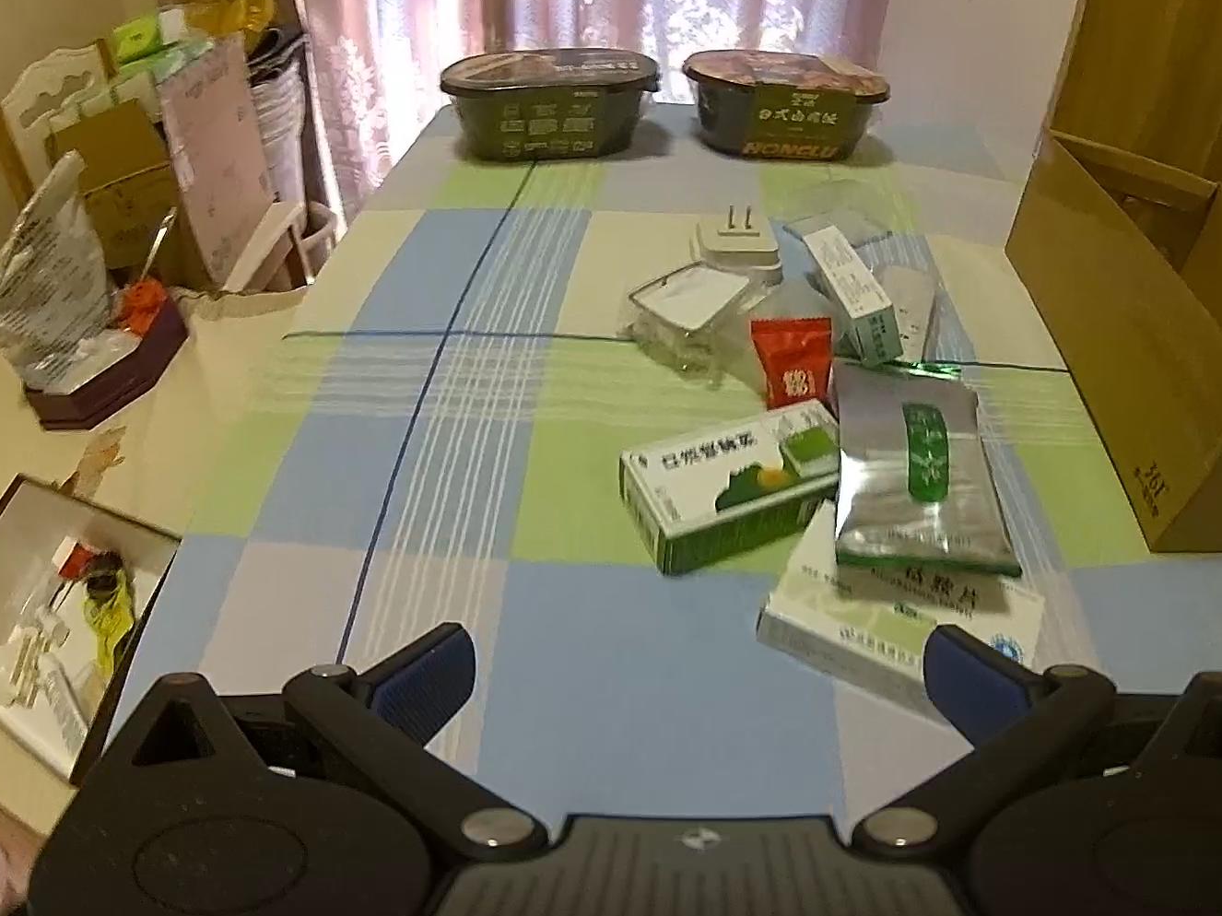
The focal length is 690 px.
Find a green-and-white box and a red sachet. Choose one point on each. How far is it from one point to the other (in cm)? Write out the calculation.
Green-and-white box: pixel (717, 493), depth ≈ 31.5 cm
Red sachet: pixel (794, 351), depth ≈ 38.5 cm
Offset across the image ≈ 9.0 cm
Depth offset = 38.5 − 31.5 = 7.0 cm
Distance = √(offset across the image² + depth offset²) = √(9.0² + 7.0²) = 11.4 cm
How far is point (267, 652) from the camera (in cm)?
26.7
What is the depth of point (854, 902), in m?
0.049
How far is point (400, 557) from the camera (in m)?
0.311
